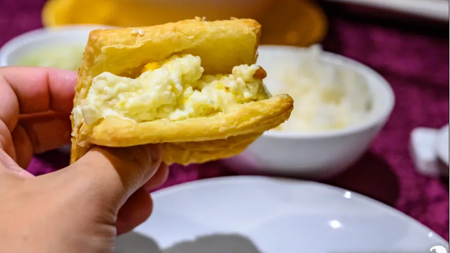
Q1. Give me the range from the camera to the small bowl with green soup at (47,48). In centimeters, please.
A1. I'd estimate 53.4 centimetres.

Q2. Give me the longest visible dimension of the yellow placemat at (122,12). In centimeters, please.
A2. It's about 23.0 centimetres long.

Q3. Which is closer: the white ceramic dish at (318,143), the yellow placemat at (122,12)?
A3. the white ceramic dish

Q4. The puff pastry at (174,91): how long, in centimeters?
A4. close to 10.1 centimetres

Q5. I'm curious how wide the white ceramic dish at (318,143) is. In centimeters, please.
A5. I'd put it at 10.0 centimetres.

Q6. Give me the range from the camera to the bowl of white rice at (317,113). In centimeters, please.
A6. It's about 47.8 centimetres away.

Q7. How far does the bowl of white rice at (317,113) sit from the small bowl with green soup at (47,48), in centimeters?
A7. Straight line: 18.7 centimetres.

